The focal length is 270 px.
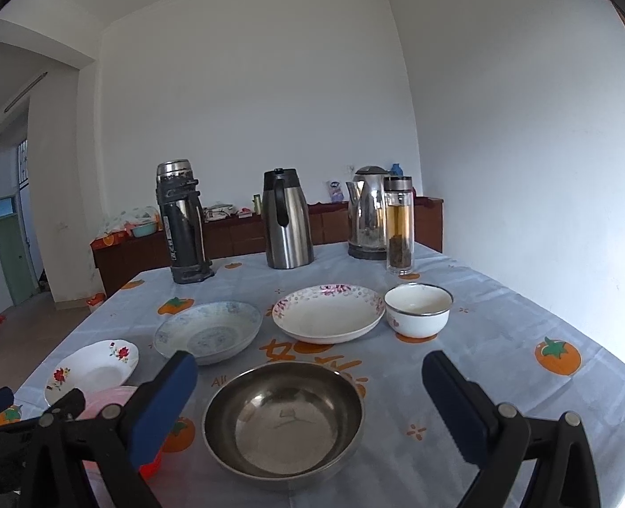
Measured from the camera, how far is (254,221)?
233.8 cm

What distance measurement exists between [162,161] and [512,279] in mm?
3391

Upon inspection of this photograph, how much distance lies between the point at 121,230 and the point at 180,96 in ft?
5.063

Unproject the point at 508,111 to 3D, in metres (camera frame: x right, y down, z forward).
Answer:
(1.347, -1.025, 1.326)

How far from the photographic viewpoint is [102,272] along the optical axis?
2.249 meters

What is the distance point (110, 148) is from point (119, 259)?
1365 mm

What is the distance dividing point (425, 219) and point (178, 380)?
2.688 meters

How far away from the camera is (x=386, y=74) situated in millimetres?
2454

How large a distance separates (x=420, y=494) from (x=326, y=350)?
0.229 metres

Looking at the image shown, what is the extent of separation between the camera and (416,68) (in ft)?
7.353

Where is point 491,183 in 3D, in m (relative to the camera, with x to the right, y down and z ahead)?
(1.360, -0.563, 1.705)

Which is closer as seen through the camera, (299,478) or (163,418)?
(163,418)

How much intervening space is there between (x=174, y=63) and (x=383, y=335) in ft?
10.946

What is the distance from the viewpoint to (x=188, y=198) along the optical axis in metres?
0.631

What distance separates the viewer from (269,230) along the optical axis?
0.706 meters

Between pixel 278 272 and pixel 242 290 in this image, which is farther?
pixel 278 272

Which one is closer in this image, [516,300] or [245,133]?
[516,300]

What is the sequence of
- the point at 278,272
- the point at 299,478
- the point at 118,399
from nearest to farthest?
the point at 299,478
the point at 118,399
the point at 278,272

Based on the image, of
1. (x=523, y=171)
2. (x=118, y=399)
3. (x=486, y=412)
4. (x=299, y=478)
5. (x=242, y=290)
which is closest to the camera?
(x=486, y=412)

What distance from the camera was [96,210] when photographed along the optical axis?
8.007ft

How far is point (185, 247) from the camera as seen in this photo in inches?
25.89

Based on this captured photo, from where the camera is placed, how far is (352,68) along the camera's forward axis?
7.921 ft

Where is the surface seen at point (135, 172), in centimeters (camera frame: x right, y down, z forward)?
(-194.4, -94.9, 246.5)
